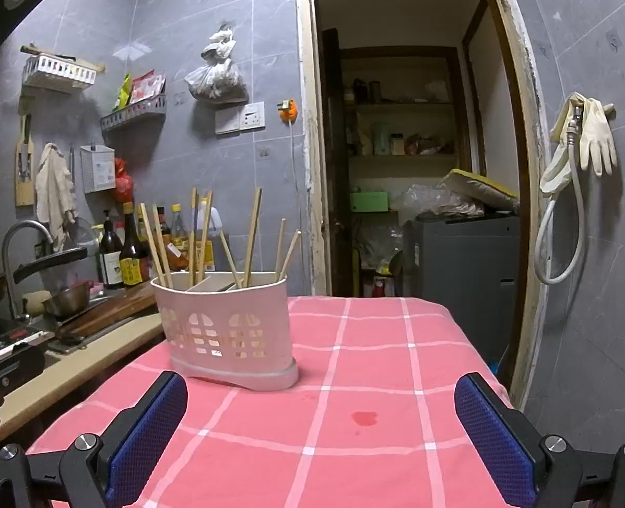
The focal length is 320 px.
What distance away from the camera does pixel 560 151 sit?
66.3 centimetres

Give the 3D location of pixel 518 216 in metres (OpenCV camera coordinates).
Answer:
(0.897, -0.181, 1.190)

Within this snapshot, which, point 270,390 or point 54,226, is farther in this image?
point 54,226

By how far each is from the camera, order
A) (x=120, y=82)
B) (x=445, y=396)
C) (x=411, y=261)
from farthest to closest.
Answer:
(x=411, y=261)
(x=120, y=82)
(x=445, y=396)

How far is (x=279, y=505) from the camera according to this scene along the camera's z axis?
17.9 cm

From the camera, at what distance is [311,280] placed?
1.005 meters

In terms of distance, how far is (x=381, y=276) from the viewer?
205.5 cm

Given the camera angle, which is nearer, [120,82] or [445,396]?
[445,396]

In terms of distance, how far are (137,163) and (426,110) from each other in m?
1.879

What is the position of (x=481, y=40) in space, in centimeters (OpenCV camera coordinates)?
(96.9, -128.1, 138.3)

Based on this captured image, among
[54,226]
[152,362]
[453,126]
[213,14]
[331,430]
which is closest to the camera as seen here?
[331,430]

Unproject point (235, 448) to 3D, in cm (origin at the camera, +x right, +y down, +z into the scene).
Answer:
(-7.2, 17.5, 24.7)

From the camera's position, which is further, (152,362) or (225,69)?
(225,69)

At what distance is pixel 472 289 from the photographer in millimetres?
1239

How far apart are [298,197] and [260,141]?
21.9cm

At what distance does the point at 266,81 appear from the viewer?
925mm

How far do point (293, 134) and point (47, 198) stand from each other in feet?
2.603

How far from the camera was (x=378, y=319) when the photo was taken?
528mm

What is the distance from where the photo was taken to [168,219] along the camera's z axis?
106.5cm

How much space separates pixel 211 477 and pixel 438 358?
1.020 ft

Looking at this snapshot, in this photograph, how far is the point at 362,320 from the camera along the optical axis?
52.8 cm

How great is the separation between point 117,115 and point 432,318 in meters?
1.177

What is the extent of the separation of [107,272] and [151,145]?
48.8 cm
